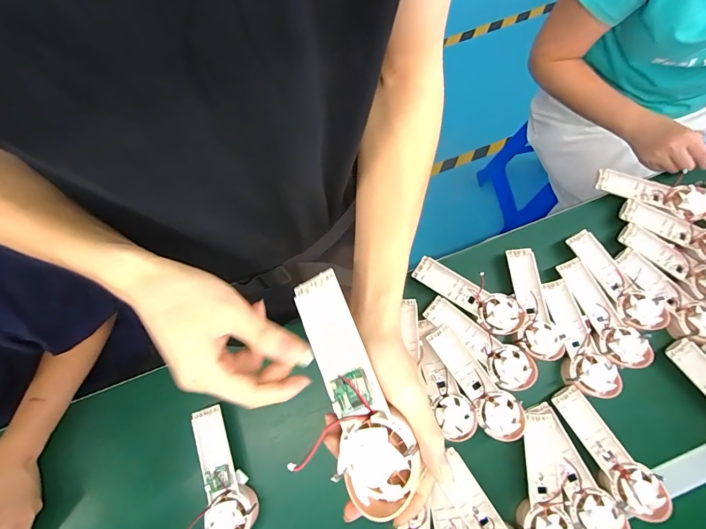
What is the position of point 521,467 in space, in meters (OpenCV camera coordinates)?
(0.238, 0.286, 0.521)

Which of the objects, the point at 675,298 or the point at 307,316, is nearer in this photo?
the point at 307,316

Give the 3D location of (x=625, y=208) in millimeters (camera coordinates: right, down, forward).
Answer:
(463, -96, 628)

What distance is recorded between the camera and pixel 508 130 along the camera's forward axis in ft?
4.078

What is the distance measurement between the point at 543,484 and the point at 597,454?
0.294 ft

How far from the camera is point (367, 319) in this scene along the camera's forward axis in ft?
0.996

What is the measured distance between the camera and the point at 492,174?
4.660ft

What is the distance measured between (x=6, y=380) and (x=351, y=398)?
1.919 feet

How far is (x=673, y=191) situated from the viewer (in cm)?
62.1

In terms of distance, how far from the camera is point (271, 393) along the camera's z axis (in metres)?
0.268

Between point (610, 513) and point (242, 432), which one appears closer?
point (610, 513)

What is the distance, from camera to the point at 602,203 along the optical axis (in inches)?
25.59

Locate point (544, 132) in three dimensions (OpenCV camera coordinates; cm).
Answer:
(48.2, -33.1, 92.9)

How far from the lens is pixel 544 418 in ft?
1.711

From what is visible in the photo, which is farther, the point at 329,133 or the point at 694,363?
the point at 694,363

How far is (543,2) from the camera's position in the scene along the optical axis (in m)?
0.659

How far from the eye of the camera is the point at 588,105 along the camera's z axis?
27.92 inches

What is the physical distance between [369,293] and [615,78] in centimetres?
79.6

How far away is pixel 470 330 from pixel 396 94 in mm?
384

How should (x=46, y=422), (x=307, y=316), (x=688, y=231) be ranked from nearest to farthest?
(x=307, y=316)
(x=46, y=422)
(x=688, y=231)

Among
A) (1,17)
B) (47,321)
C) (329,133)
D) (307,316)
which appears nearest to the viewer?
(1,17)

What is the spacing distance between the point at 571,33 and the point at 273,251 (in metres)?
0.703

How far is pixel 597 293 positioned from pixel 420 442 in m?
0.474
